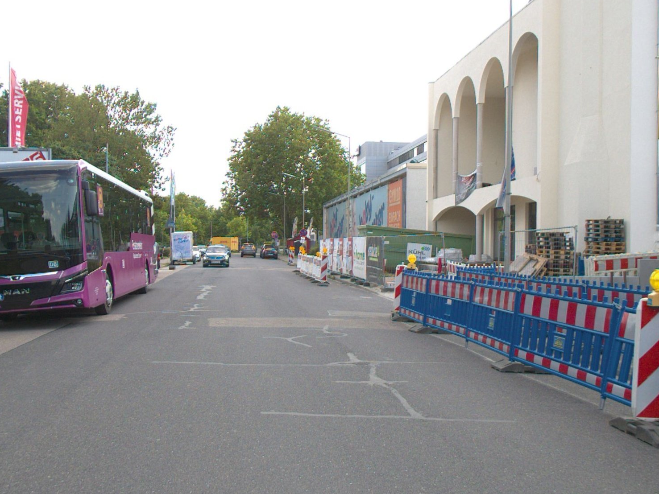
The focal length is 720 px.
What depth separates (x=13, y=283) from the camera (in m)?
13.6

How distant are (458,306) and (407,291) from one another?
3246 millimetres

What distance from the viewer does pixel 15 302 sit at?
1363cm

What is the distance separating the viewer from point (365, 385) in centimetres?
786

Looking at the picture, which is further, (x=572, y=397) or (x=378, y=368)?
(x=378, y=368)

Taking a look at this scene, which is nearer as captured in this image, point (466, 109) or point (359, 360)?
point (359, 360)

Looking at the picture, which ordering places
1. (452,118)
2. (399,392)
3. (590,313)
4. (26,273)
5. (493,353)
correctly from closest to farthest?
(399,392) → (590,313) → (493,353) → (26,273) → (452,118)

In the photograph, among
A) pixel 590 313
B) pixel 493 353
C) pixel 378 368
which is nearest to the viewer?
pixel 590 313

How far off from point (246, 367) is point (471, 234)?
1369 inches

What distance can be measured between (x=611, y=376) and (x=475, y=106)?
4207 centimetres

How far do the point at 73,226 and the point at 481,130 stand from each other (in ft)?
90.2

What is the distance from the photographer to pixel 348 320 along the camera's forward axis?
14634mm

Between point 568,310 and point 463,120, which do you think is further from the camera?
point 463,120

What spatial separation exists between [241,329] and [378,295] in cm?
1091

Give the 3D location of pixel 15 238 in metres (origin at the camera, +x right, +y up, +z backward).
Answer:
(-7.15, 0.18, -16.16)

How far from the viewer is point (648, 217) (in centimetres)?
2471

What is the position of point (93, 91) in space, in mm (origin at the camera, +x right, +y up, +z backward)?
(-25928, 16237, -78044)

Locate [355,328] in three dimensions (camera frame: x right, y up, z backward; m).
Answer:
(0.48, -1.44, -13.29)

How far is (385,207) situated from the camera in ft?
201

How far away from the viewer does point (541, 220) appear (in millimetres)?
29984

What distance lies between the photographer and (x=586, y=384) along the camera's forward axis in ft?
28.1

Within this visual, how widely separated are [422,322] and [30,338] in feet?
23.7

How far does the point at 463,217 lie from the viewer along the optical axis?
156 feet
